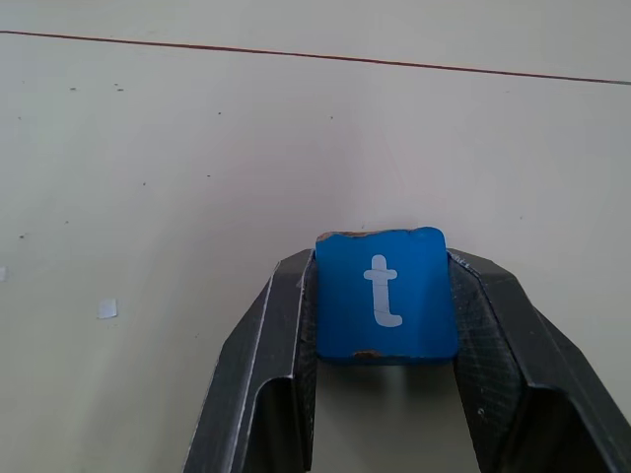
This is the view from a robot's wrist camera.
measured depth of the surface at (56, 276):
100 millimeters
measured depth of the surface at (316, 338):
88 millimeters
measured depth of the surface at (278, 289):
81 millimeters
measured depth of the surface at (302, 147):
115 millimeters
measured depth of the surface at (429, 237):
95 millimeters
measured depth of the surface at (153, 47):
138 millimeters
